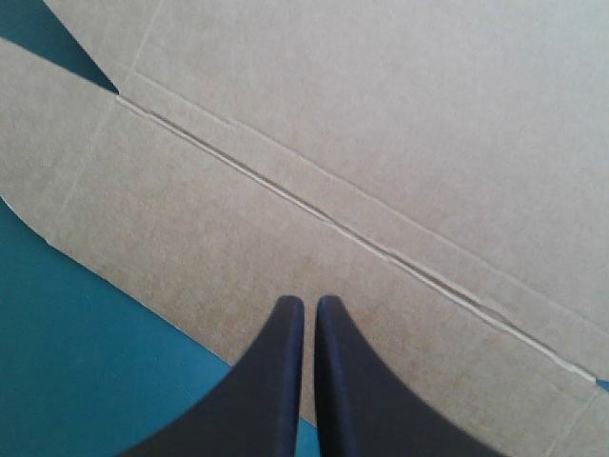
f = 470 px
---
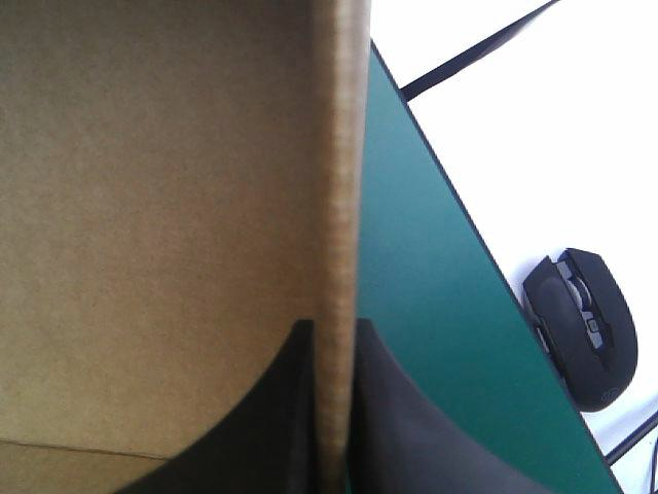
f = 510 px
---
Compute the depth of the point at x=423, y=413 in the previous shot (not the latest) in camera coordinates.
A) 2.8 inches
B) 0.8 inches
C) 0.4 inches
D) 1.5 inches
A
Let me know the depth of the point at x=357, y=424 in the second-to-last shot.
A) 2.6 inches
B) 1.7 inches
A
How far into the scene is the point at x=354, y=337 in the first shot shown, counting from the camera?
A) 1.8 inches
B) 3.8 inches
B
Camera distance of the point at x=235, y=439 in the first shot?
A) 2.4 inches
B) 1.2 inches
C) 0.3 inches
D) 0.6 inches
A
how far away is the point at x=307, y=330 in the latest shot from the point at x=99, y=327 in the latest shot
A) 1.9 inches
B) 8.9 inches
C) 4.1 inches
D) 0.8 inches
C
